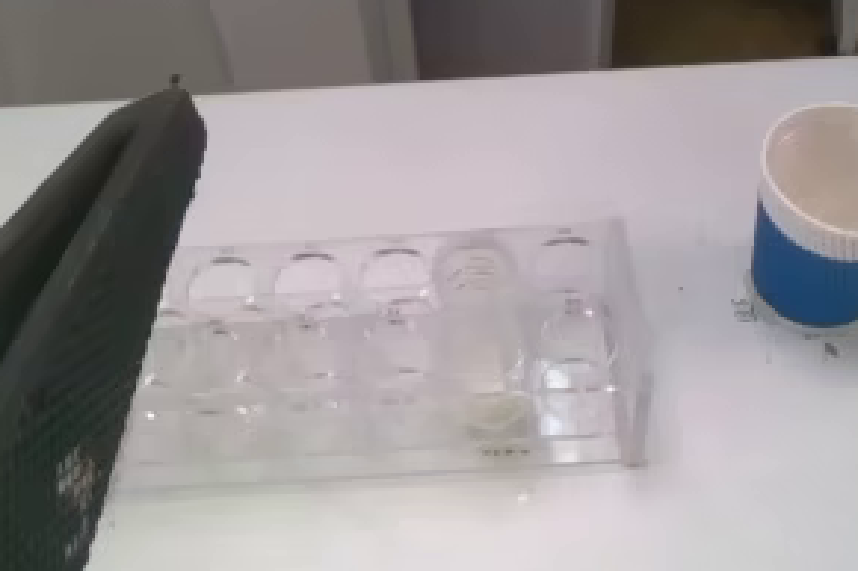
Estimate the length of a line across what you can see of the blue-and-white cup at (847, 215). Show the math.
Real span: about 10.1 cm
Edge pixels: (838, 326), (857, 105)
Span in pixels = sqrt((857 - 838)^2 + (326 - 105)^2) = 222 px
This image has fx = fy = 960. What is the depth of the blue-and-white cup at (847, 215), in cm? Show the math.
Depth = focal length * real span / span in pixels = 960 * 10.1 / 222 = 43.7 cm
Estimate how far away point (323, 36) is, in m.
1.207
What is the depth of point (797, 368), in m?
0.444
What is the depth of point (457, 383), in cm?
38.6
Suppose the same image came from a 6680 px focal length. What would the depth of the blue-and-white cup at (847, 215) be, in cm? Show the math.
Depth = focal length * real span / span in pixels = 6680 * 10.1 / 222 = 303.9 cm
